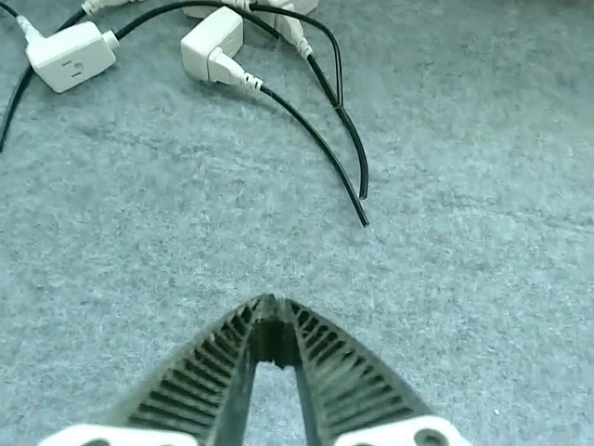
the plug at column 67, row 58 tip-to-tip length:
5.7 cm
